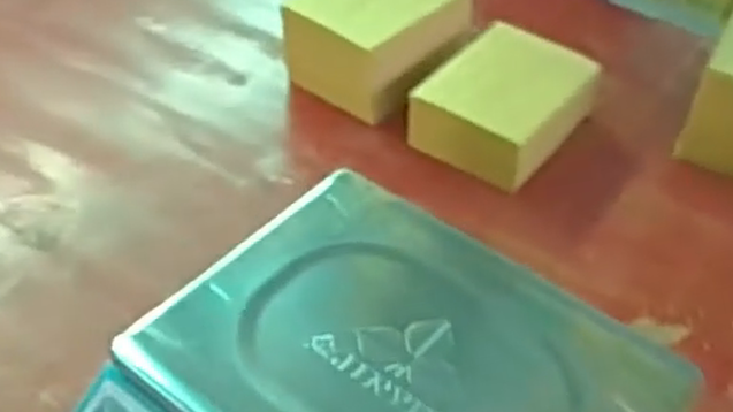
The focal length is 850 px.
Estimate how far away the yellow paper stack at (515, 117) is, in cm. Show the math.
Edges: (433, 71), (570, 135)
Real span: about 14.5 cm
Span in the image = sqrt((570 - 433)^2 + (135 - 71)^2) = 151 px
Distance from the camera = focal length * real span / span in the image = 850 * 14.5 / 151 = 81.6 cm
